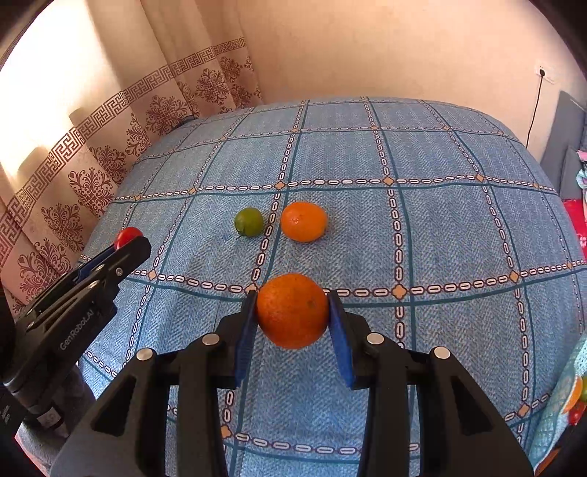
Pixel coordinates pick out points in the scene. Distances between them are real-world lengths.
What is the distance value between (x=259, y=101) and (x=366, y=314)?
1.09 m

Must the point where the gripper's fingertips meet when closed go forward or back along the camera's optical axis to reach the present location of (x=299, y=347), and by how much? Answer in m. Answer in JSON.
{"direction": "back", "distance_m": 0.022}

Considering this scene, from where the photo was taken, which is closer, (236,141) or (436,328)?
(436,328)

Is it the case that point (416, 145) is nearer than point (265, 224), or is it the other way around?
point (265, 224)

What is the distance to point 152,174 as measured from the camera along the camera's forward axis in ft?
1.15

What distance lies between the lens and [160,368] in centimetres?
6.3

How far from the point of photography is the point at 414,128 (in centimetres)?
28.5

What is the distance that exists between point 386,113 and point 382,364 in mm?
398

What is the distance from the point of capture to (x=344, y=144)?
28.4 centimetres

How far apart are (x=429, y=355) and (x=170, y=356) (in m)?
0.10

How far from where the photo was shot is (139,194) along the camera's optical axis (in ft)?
1.06

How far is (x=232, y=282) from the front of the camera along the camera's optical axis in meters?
0.20

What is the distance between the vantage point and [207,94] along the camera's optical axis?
608 mm

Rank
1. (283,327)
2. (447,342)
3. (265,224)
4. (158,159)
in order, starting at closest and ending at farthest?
1. (283,327)
2. (447,342)
3. (265,224)
4. (158,159)

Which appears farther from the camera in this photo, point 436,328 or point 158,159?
point 158,159

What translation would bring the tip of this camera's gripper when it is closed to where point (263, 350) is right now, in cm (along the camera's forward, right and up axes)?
(3.3, -2.3, -5.0)

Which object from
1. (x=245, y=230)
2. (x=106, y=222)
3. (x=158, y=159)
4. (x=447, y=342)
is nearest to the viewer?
(x=447, y=342)

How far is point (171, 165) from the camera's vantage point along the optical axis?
1.132 feet

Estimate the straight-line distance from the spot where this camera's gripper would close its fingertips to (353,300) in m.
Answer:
0.06

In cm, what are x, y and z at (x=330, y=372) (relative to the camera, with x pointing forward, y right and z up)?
(14.2, 2.9, -9.6)

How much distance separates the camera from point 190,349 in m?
0.07

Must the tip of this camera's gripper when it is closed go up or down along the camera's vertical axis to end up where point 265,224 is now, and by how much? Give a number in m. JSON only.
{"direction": "up", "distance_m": 0.053}

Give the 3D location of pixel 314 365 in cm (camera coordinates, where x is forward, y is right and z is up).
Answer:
(14.8, 1.7, -9.2)

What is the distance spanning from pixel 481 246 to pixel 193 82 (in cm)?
82.5

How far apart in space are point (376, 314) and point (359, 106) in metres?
0.37

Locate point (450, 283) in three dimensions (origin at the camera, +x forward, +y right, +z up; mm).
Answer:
(153, 134, -36)

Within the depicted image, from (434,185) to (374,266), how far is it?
12.8 cm
